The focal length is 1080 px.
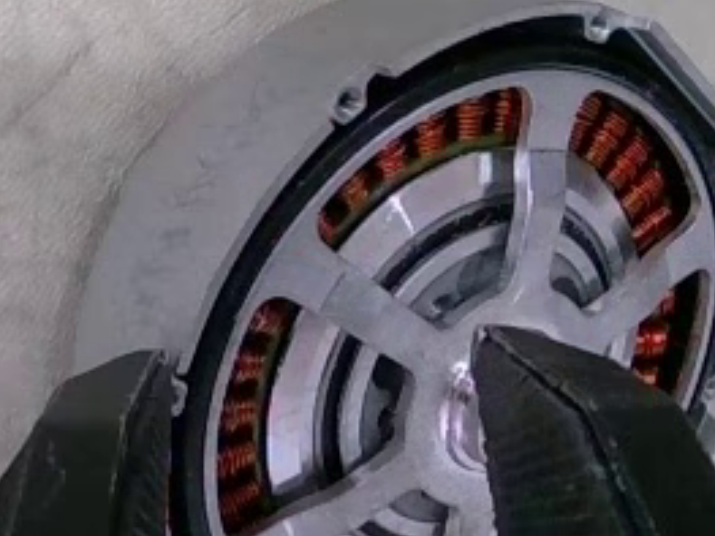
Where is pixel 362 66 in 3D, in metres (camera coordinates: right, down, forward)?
(0.000, -0.020, 0.109)

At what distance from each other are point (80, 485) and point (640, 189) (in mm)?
87

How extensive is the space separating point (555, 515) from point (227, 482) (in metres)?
0.044

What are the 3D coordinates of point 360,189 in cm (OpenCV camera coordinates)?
(0.0, -0.8, 11.5)

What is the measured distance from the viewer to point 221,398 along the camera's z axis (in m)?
0.111

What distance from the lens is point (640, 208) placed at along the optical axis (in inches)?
5.42

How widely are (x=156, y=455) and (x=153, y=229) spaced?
0.116 feet

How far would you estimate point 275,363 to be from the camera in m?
0.115

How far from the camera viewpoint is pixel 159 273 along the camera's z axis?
4.32 inches

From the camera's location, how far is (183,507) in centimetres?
11.2

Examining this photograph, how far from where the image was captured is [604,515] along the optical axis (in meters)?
0.074

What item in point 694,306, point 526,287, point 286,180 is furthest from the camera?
point 694,306

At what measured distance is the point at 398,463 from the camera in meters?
0.125

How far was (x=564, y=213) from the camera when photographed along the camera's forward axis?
0.130 meters

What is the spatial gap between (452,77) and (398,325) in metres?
0.027

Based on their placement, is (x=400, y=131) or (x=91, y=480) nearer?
(x=91, y=480)

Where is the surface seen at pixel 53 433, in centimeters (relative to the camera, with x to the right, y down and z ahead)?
(-2.2, 1.2, 7.6)

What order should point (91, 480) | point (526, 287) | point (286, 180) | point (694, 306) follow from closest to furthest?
1. point (91, 480)
2. point (286, 180)
3. point (526, 287)
4. point (694, 306)

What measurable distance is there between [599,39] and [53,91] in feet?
0.205

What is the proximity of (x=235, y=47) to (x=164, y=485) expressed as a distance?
6.6cm

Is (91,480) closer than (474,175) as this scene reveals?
Yes

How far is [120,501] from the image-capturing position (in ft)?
0.230

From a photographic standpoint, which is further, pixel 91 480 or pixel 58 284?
pixel 58 284
